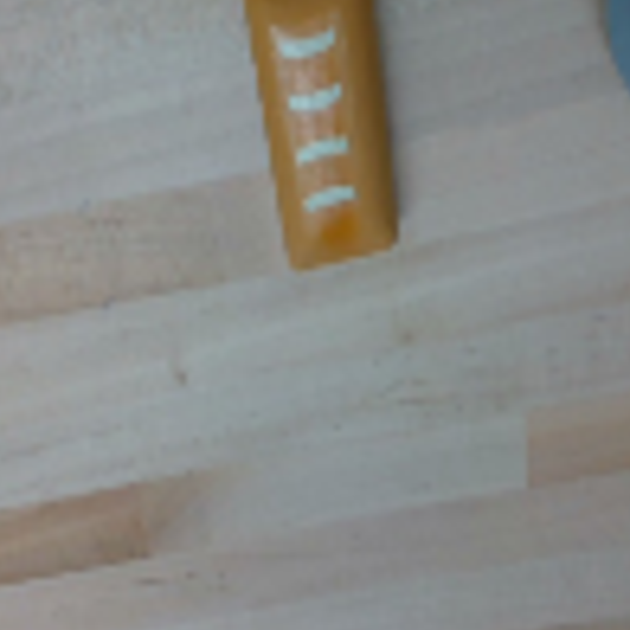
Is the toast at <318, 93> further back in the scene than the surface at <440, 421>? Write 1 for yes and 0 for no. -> 0
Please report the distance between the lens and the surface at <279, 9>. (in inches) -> 12 inches
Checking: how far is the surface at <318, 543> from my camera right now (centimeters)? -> 41 centimeters
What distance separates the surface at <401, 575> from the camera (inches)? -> 16 inches
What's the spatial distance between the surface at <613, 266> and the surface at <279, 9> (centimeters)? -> 17 centimeters
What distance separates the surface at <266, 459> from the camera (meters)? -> 0.39 meters
